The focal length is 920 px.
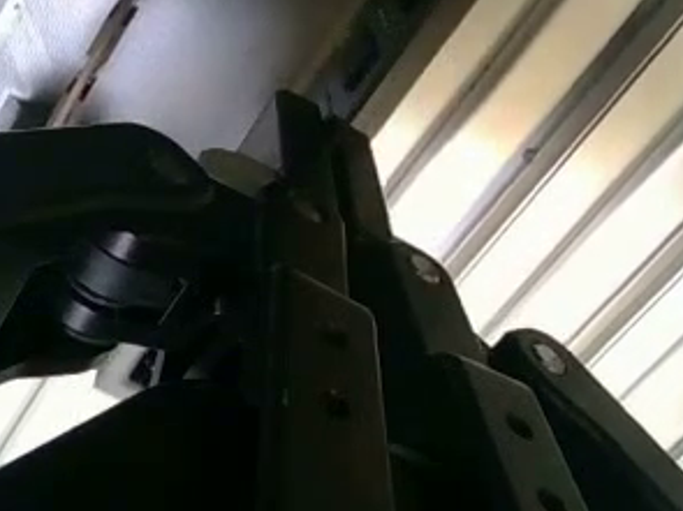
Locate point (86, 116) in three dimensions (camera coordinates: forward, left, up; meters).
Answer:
(0.166, 0.047, 0.026)

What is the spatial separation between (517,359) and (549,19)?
3.18 inches

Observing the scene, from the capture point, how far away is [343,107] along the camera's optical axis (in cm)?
16.5

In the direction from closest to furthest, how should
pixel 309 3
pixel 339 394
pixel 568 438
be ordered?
pixel 339 394 → pixel 568 438 → pixel 309 3

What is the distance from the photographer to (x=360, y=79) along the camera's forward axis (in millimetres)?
167

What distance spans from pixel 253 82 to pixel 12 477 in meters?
0.106

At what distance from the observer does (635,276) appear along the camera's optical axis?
20.3cm

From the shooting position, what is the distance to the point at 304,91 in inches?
6.59

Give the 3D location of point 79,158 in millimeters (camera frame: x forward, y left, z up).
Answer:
(99, 29, 11)

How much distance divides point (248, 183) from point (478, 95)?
7.4cm

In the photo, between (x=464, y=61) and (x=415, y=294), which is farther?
(x=464, y=61)

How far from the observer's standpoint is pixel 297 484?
7.1 cm

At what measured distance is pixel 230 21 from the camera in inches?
6.25

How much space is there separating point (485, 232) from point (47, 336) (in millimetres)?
111

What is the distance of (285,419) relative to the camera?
0.251ft

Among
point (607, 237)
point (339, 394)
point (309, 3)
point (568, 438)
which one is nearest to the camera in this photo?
point (339, 394)

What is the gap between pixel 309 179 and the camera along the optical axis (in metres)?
0.122

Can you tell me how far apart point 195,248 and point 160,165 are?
11mm

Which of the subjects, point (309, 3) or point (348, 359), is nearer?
point (348, 359)

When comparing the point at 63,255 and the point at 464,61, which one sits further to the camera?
the point at 464,61

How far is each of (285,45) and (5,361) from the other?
0.277 ft

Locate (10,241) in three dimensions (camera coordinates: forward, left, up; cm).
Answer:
(8.9, 3.3, 0.1)

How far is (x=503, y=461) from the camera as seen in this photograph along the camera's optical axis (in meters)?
0.085
